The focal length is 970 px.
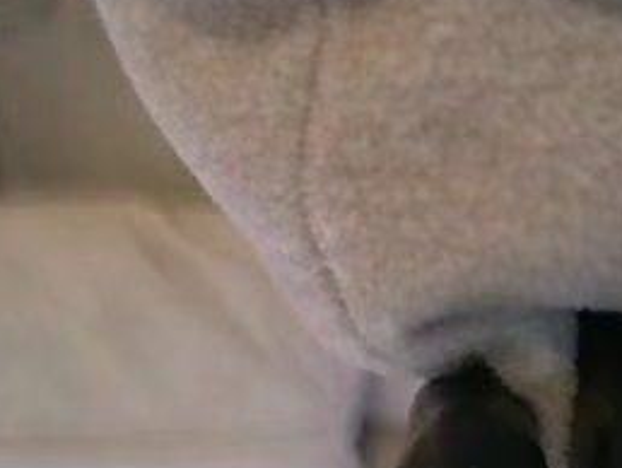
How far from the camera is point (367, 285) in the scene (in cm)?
7.3

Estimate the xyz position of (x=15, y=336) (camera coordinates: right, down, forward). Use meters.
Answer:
(-0.157, 0.056, 0.548)

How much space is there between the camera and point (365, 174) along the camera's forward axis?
0.072 metres

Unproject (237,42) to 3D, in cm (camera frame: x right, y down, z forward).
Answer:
(-0.5, -1.5, 7.7)

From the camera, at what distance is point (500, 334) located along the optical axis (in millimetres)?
71

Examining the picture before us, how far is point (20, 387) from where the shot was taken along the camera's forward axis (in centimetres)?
54.6

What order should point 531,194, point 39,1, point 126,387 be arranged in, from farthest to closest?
point 39,1 > point 126,387 > point 531,194

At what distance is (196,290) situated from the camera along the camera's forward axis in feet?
1.791

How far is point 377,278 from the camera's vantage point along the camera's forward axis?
0.073 m

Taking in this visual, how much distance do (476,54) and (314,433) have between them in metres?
0.507

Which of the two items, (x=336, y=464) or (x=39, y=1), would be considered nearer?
(x=336, y=464)

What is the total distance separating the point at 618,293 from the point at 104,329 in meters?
0.497

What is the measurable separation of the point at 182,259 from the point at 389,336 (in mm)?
484

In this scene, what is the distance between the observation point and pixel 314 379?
21.66 inches

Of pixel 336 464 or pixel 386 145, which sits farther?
pixel 336 464

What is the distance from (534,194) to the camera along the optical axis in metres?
0.068

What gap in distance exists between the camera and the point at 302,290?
0.256ft

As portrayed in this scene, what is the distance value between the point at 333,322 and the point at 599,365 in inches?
0.82

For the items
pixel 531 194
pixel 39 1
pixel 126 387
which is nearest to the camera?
pixel 531 194

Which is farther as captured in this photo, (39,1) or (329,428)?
(39,1)

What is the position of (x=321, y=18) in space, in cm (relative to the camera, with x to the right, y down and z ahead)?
(0.1, -1.6, 7.4)
